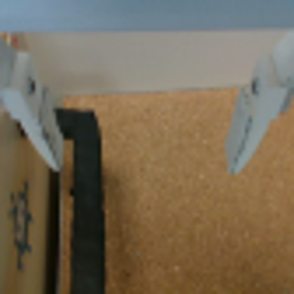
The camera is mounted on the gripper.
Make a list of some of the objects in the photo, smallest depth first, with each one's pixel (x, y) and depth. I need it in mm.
black handle: [82, 127], 374 mm
beige box: [29, 190], 402 mm

